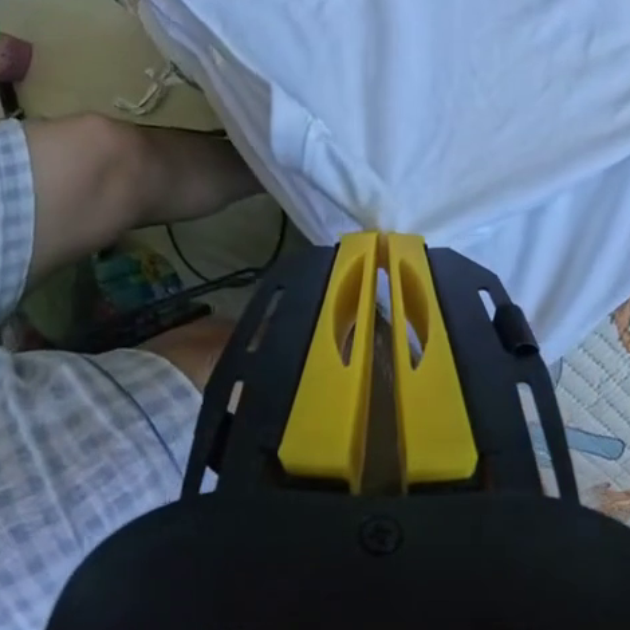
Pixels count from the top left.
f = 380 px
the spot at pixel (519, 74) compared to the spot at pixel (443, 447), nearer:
The spot at pixel (443, 447).
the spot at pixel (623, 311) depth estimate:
0.155 m.
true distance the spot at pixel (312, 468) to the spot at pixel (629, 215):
0.186 m.
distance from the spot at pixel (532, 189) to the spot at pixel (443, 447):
0.145 m.
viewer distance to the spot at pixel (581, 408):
0.181 m.
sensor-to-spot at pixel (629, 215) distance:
0.138 m.
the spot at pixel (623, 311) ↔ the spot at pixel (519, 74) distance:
0.138 m.
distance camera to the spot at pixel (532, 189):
0.151 m.
